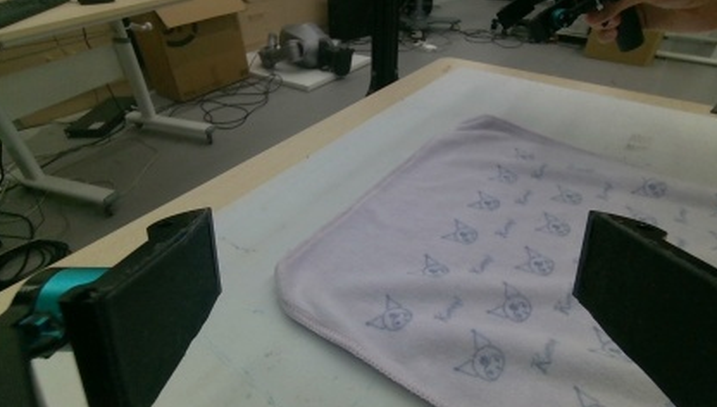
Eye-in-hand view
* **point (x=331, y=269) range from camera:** 0.28 metres.
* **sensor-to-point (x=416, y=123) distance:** 0.48 metres.
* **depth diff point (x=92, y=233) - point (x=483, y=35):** -2.05 metres.
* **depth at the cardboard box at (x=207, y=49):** 2.12 metres.
